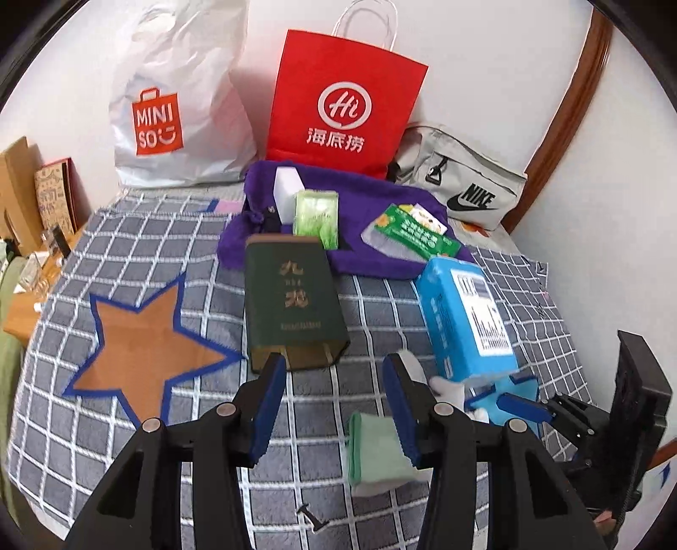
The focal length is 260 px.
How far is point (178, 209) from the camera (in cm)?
31.4
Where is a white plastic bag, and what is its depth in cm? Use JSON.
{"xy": [182, 128], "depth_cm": 24.9}
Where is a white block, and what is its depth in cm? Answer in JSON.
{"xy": [287, 180], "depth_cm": 32.6}
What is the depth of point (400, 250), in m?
0.365
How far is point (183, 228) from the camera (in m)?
0.298
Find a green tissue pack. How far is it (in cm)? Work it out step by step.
Pixel: (316, 218)
Endpoints: (294, 218), (338, 221)
Apparent size = sqrt((338 - 294)^2 + (221 - 218)^2) = 44 px
True size: about 5.4 cm
Depth = focal length * true size / apparent size = 260 * 5.4 / 44 = 31.9 cm
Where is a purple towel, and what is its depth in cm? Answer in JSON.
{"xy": [365, 197], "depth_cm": 44.2}
